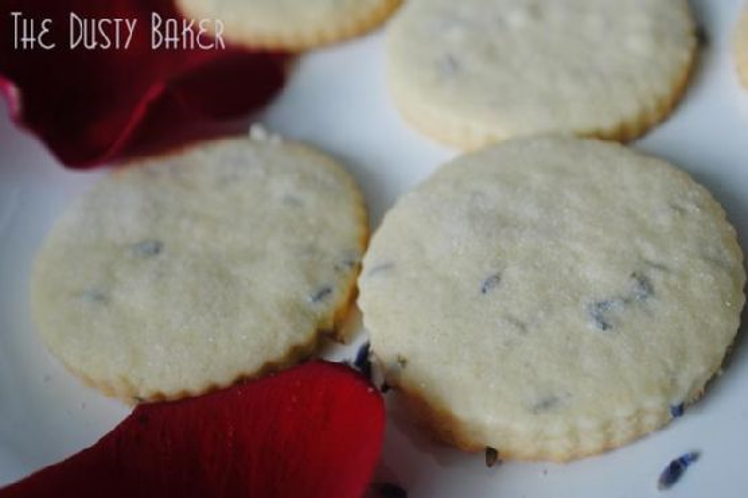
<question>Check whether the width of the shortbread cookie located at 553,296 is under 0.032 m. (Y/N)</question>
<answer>N.</answer>
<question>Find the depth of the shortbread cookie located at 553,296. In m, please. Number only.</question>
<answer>0.220</answer>
